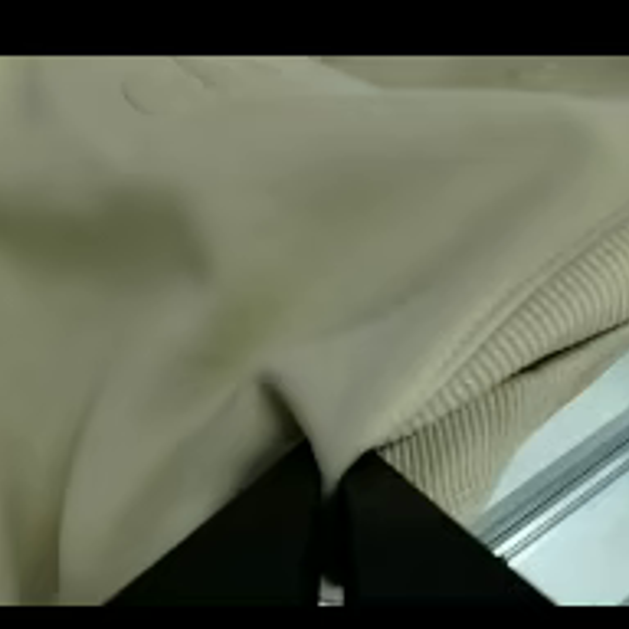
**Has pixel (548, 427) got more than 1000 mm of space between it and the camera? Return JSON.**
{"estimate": false}

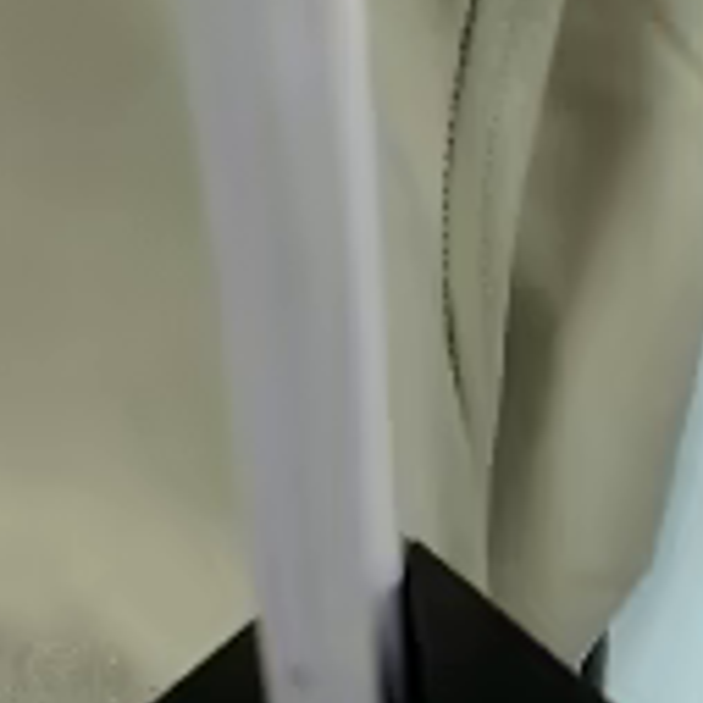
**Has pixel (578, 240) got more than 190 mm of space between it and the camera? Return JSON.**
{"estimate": true}

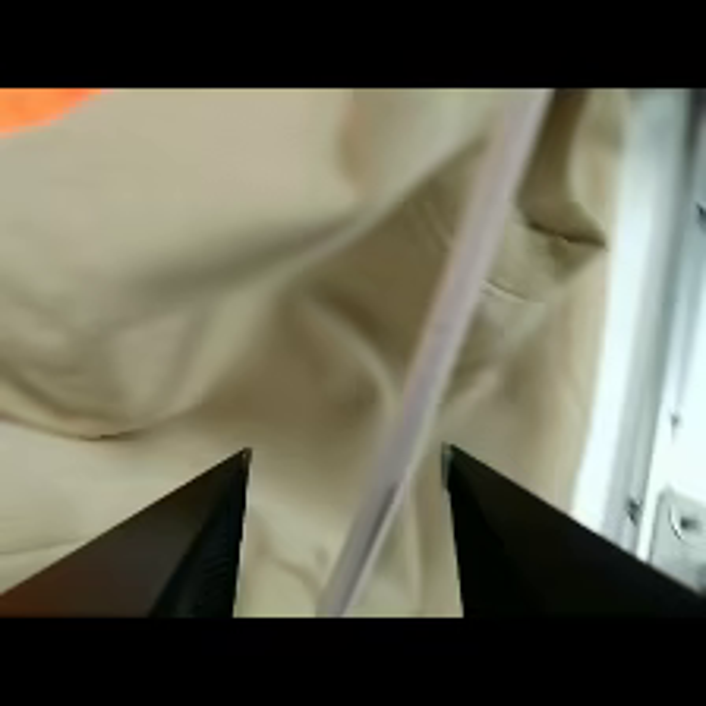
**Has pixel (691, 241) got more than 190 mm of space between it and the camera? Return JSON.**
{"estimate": true}

